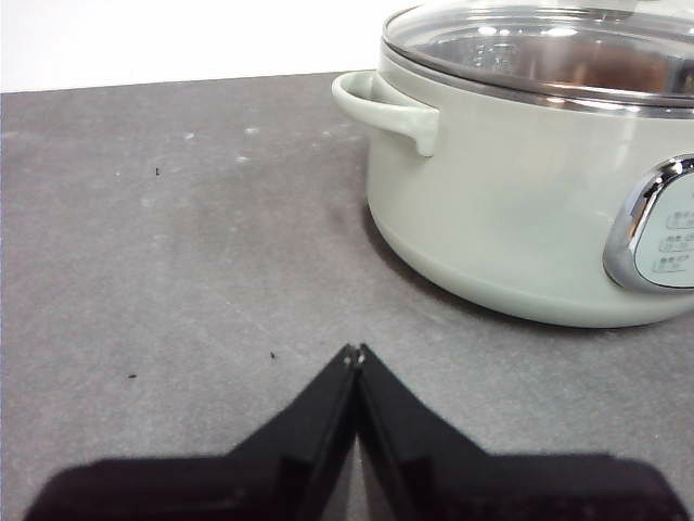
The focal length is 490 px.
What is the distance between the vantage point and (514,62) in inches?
15.12

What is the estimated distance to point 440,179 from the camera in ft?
0.83

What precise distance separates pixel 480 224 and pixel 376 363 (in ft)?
0.50

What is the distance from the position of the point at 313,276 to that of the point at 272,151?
0.21m

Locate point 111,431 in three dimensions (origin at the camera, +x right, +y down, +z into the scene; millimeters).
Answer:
(-116, 81, 235)

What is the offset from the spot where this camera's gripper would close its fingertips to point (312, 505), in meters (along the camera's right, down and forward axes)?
(-0.006, 0.010, -0.058)

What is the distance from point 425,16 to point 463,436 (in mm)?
332

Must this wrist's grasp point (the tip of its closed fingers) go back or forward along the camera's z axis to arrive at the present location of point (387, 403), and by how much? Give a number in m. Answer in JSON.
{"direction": "back", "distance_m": 0.037}

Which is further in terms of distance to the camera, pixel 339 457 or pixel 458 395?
pixel 458 395

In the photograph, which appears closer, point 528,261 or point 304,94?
point 528,261

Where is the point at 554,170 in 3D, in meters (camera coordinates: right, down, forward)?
(0.088, -0.040, 0.218)

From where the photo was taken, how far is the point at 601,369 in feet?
0.88

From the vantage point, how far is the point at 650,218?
8.48 inches

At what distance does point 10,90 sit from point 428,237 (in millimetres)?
639

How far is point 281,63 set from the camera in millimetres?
712

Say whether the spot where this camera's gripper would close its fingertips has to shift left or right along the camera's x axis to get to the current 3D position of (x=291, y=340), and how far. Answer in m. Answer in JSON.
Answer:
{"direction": "left", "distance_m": 0.037}

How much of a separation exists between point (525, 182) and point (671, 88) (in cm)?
20.8

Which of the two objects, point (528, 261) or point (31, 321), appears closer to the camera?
point (528, 261)

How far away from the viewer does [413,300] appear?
0.31 m

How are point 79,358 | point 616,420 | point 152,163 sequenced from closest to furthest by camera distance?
point 616,420, point 79,358, point 152,163

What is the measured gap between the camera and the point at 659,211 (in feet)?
0.70

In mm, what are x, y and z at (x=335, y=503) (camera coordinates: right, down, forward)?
(-4, 49, 99)

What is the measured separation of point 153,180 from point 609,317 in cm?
37.6

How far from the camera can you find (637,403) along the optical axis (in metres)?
0.25

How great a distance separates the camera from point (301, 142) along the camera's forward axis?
514mm

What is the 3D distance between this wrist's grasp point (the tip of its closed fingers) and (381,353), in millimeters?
147

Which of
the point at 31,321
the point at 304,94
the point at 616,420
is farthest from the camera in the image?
the point at 304,94
